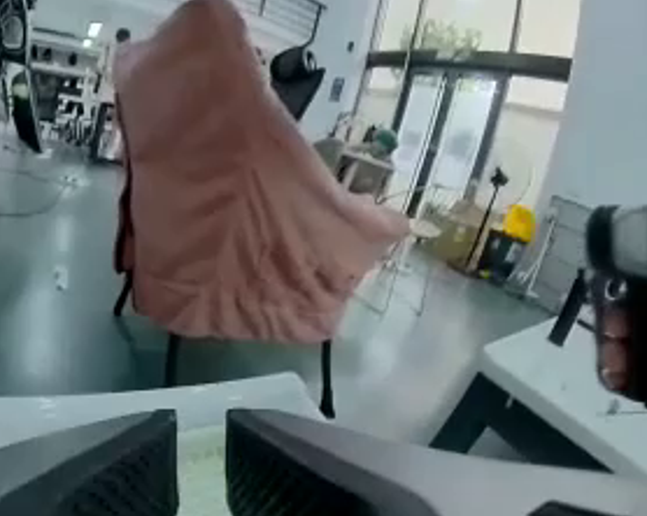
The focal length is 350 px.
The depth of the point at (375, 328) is 74.6 inches.
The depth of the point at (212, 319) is 25.1 inches.
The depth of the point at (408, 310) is 92.2 inches.
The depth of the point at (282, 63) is 58.9 inches.
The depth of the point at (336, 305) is 36.0 inches.
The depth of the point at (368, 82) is 246.2 inches.
